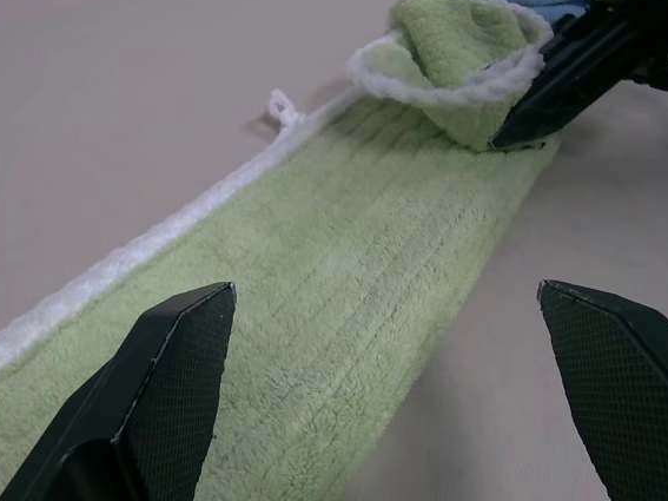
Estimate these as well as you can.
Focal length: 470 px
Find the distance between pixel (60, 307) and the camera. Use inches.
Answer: around 6.6 inches
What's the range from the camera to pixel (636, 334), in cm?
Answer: around 7.0 centimeters
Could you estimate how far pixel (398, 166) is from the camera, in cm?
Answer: around 21.9 centimeters
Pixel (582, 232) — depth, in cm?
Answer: around 19.5 centimeters
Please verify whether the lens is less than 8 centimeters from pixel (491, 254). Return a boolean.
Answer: false
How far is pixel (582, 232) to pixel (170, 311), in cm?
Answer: around 17.7 centimeters
